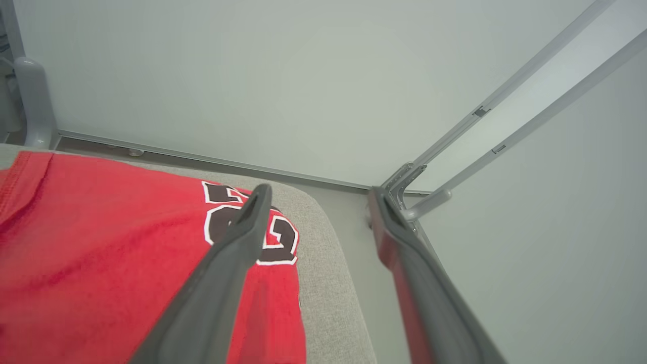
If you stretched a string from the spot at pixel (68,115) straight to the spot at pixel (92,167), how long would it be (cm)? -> 49.0 centimeters.
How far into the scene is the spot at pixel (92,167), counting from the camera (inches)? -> 6.6 inches.
